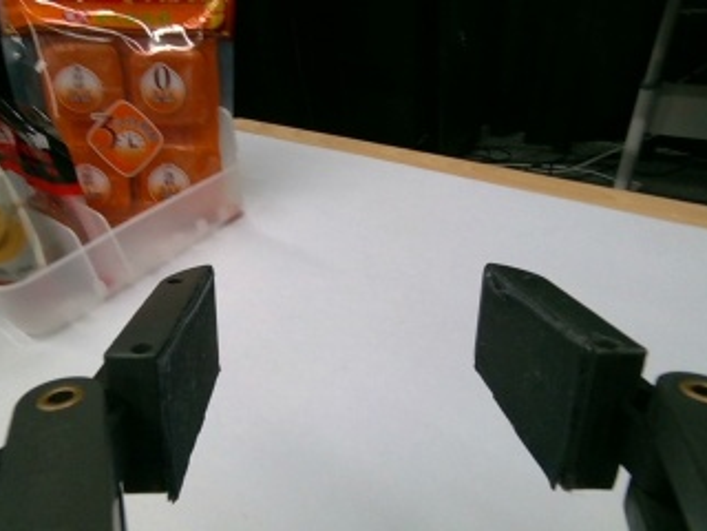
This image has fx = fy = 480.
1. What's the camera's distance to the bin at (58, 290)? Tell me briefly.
The bin at (58, 290) sits about 12.1 inches away.
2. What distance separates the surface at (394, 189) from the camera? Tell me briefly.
The camera is 18.2 inches from the surface at (394, 189).
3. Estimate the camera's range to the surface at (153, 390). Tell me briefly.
The camera is 2.6 inches from the surface at (153, 390).
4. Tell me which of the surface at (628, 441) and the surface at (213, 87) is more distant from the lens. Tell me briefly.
The surface at (213, 87) lies farther out.
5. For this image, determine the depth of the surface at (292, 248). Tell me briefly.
The camera is 15.3 inches from the surface at (292, 248).
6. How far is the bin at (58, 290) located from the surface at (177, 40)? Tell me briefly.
The distance is about 8.6 inches.
